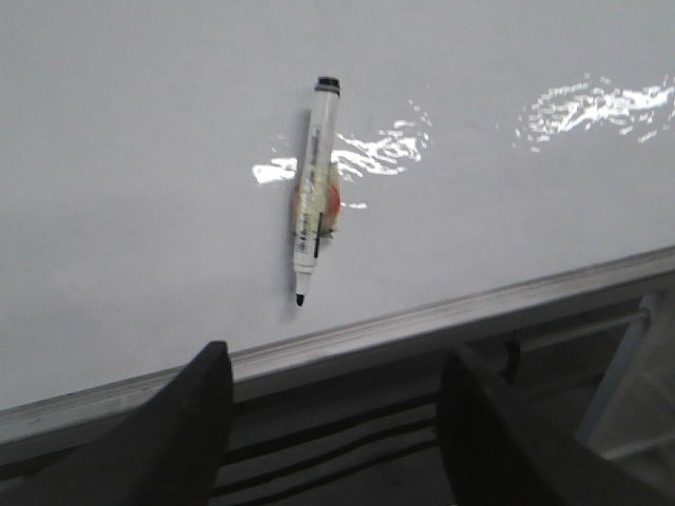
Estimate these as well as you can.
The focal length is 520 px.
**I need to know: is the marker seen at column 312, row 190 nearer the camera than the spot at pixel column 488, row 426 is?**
no

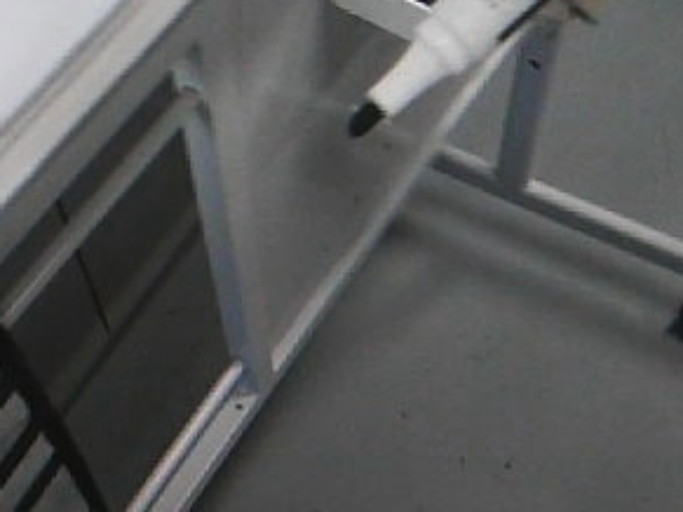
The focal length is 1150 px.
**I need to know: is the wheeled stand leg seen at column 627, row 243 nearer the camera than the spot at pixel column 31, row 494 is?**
no

